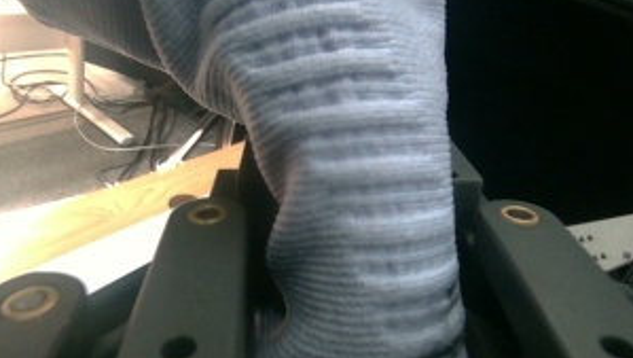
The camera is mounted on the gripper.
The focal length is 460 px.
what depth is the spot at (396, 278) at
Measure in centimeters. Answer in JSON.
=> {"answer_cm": 7}
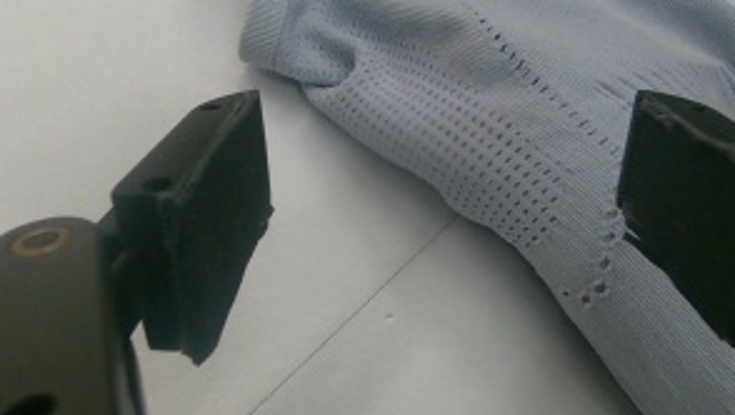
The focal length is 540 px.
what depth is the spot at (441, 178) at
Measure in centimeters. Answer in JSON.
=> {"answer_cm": 19}
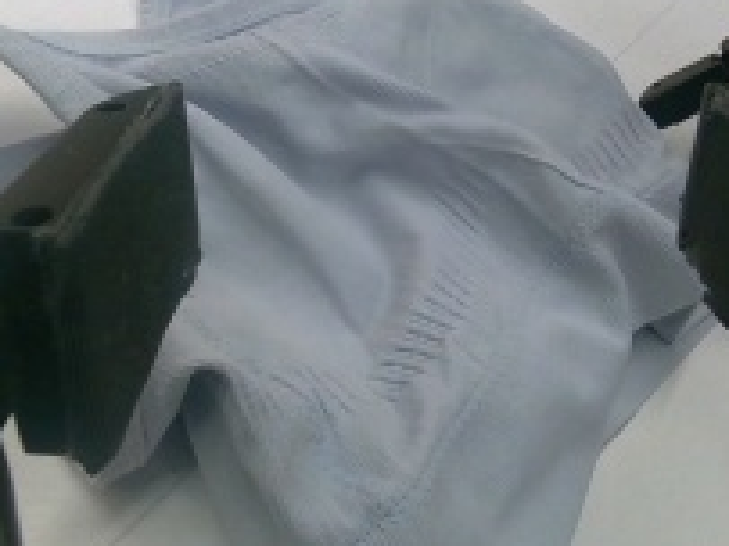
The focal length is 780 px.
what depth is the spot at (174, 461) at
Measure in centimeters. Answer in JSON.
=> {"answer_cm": 24}
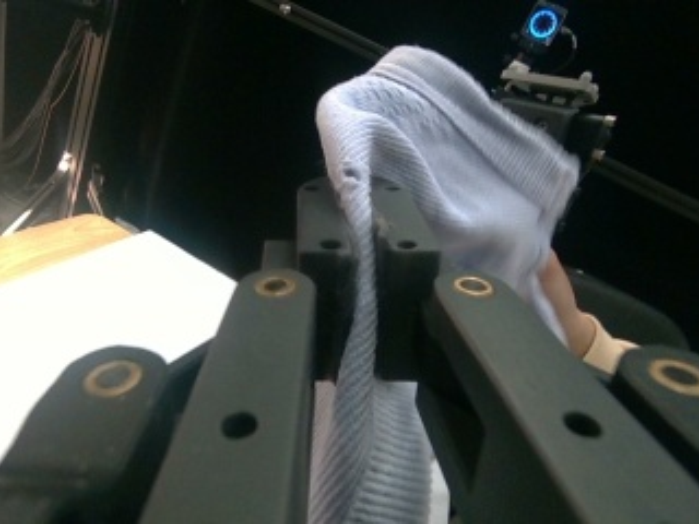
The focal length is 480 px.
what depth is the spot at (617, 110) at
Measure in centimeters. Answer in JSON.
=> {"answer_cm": 111}
